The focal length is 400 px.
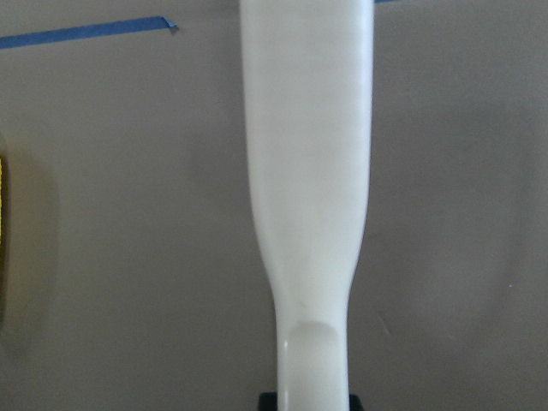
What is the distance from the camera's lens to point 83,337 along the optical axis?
34.5cm

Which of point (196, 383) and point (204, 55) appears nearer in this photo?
point (204, 55)

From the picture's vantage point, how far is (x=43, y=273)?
13.71 inches

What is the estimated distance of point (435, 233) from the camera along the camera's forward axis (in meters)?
0.284

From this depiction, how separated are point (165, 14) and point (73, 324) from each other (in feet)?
0.894

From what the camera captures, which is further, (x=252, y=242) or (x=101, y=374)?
(x=101, y=374)

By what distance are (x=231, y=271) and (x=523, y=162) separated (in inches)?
8.87

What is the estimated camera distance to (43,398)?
358mm

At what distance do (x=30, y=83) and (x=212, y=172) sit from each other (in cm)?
17.9

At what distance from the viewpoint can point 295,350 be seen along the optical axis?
123 mm

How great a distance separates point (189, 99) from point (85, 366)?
0.249 m

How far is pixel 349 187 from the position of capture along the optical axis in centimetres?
12.4

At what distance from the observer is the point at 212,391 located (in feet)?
1.071

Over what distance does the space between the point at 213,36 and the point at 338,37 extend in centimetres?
20.8

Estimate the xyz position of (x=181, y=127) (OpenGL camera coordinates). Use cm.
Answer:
(-7.5, 6.1, -31.4)

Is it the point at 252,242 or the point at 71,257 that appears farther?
the point at 71,257

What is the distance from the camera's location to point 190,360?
1.076 feet

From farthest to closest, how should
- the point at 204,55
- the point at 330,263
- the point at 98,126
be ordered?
the point at 98,126, the point at 204,55, the point at 330,263

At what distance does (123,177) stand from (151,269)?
79 millimetres

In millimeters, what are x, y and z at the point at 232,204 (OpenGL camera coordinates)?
(-34, 0, -311)

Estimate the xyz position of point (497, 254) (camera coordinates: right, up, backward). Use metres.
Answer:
(0.156, -0.035, -0.278)

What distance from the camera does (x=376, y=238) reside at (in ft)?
0.959

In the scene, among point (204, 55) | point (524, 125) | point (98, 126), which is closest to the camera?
point (524, 125)
